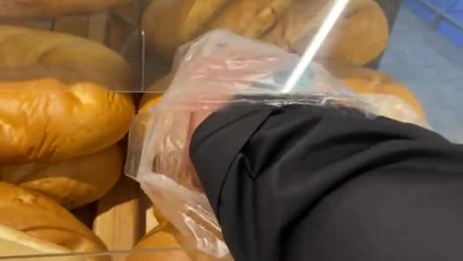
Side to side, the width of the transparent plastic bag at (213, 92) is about 20 cm.
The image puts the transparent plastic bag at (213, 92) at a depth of 96 cm.
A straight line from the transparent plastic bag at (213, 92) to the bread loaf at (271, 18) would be 13 cm long.
